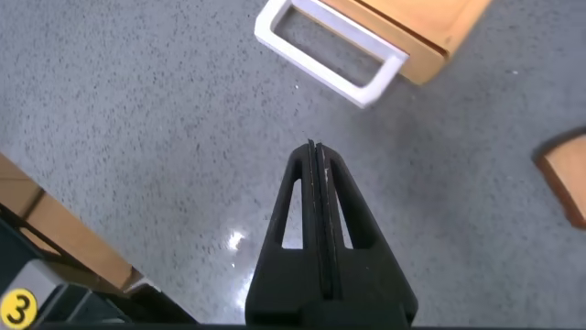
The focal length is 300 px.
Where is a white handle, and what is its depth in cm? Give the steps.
Pixel: (363, 95)
Opposite edges: (309, 74), (345, 17)
Apparent size = √((345 − 309)² + (74 − 17)²) = 67 px
Actual size ≈ 6.1 cm
Distance = focal length × actual size / apparent size = 300 × 6.1 / 67 = 27.3 cm
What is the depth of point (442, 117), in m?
0.31
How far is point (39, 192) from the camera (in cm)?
37.9
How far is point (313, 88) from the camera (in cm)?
32.8
